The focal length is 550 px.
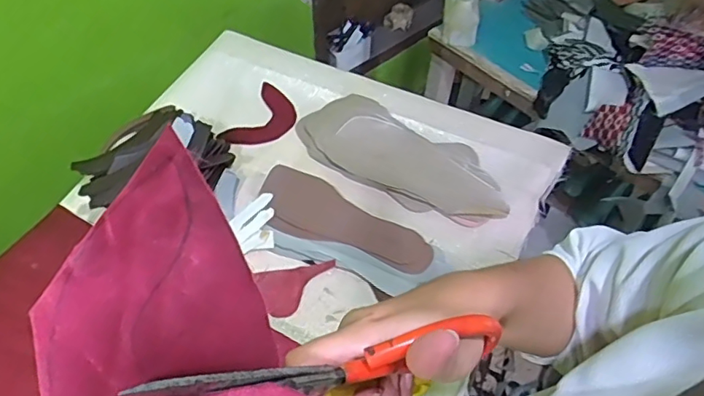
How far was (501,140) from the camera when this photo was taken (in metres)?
0.82

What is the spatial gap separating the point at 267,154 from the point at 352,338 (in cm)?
56.5

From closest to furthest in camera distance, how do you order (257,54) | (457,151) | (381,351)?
(381,351) → (457,151) → (257,54)

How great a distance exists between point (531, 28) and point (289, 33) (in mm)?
555

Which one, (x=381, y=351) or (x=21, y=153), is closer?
(x=381, y=351)

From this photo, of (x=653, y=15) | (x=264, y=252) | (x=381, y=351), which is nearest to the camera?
(x=381, y=351)

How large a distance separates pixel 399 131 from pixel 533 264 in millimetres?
425

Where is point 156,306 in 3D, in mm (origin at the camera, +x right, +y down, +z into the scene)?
(-78, 43, 218)

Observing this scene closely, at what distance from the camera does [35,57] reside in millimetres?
1067

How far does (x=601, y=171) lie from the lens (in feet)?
4.26

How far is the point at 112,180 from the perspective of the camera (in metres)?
0.70

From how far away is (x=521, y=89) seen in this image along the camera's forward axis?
1.08 m

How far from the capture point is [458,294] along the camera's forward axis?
1.052 feet

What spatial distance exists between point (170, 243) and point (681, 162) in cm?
93.1

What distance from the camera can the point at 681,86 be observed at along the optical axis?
3.133 feet

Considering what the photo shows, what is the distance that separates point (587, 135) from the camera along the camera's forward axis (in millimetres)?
974

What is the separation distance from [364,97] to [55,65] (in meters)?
0.67

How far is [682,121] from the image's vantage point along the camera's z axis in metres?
0.92

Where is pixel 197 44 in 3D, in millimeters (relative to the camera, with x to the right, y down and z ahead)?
(-345, -342, 1223)

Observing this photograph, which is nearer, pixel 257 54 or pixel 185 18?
pixel 257 54

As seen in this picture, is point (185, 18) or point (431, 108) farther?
point (185, 18)

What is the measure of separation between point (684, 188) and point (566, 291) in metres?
0.63

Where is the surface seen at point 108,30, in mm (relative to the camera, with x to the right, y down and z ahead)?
(-490, -337, 1106)
